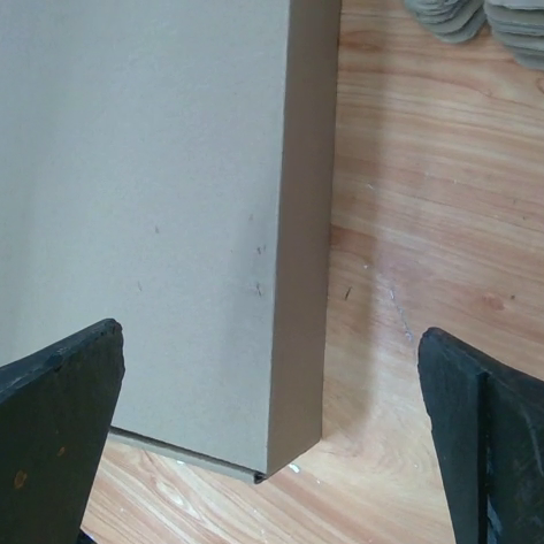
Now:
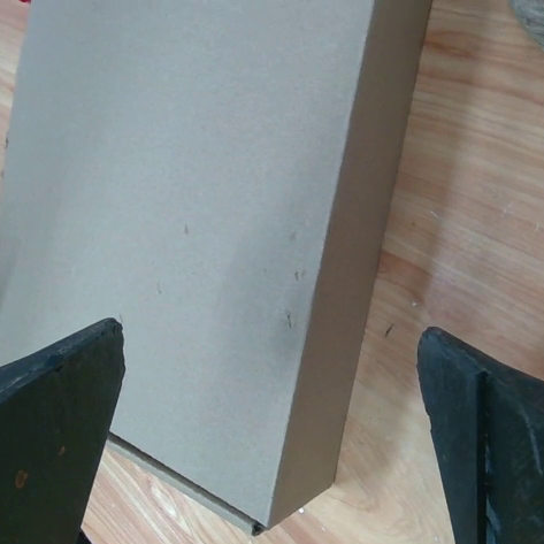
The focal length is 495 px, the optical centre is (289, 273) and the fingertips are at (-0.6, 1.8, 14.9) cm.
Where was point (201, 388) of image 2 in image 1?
[191, 365]
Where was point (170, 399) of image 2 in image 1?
[163, 382]
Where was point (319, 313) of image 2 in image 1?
[283, 280]
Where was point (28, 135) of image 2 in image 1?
out of view
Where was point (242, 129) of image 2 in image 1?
[193, 134]
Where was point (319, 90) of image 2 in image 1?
[255, 92]
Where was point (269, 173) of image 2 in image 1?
[223, 168]
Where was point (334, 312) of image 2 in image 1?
[297, 279]
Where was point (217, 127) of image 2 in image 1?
[172, 136]
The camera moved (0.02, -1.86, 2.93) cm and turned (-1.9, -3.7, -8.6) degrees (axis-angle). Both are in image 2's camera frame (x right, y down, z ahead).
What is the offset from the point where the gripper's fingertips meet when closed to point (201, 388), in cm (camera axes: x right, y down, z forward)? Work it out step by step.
In image 1: (191, 365)
Lens distortion: small
Corrected for the turn = (191, 365) rotated by (1.9, 3.7, 8.6) degrees = (213, 334)
Parallax in y = 334 - 388 = -54 px
Pixels from centre = 334 - 273 = 61 px
Depth = (focal length × move down - pixels from centre × move ahead) / parallax = (495 × (-1.86) - 61 × 2.93) / (-54) = (-920.7 - 178.73) / (-54) = -1099.43 / (-54) = 20.4 cm
Right of the camera = (x - centre x) × depth / focal length = (201 - 289) × 20.4 / 495 = -3.6 cm
Down from the camera = (y - centre y) × depth / focal length = (388 - 273) × 20.4 / 495 = 4.7 cm
From the fingertips = (right, down, depth) - fingertips = (-3.6, 4.7, 20.4) - (-0.6, 1.8, 14.9) = (-3.0, 2.9, 5.5) cm
Between the fingers? no
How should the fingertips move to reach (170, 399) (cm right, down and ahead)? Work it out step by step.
In image 1: (163, 382)
Lens distortion: small
Corrected for the turn = (163, 382) rotated by (1.9, 3.7, 8.6) degrees = (184, 346)
Parallax in y = 346 - 399 = -53 px
Pixels from centre = 346 - 273 = 73 px
Depth = (focal length × move down - pixels from centre × move ahead) / parallax = (495 × (-1.86) - 73 × 2.93) / (-53) = (-920.7 - 213.89) / (-53) = -1134.59 / (-53) = 21.4 cm
Right of the camera = (x - centre x) × depth / focal length = (170 - 289) × 21.4 / 495 = -5.1 cm
Down from the camera = (y - centre y) × depth / focal length = (399 - 273) × 21.4 / 495 = 5.4 cm
From the fingertips = (right, down, depth) - fingertips = (-5.1, 5.4, 21.4) - (-0.6, 1.8, 14.9) = (-4.5, 3.6, 6.5) cm
Between the fingers? no
